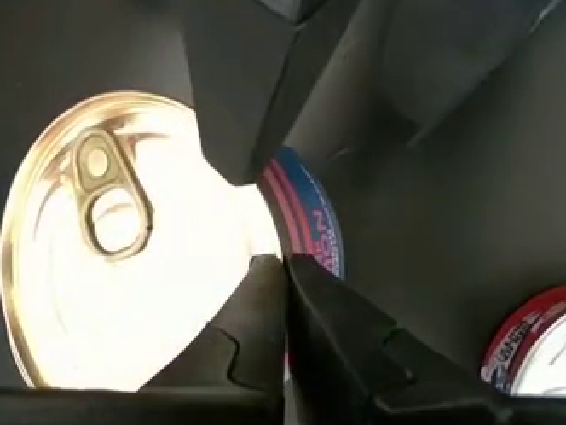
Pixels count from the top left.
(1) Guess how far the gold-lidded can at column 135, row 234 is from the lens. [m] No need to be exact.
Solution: Around 0.11 m
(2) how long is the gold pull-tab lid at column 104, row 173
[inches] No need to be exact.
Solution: Around 1 in
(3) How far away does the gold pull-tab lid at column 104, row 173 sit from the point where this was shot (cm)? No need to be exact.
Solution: Around 11 cm
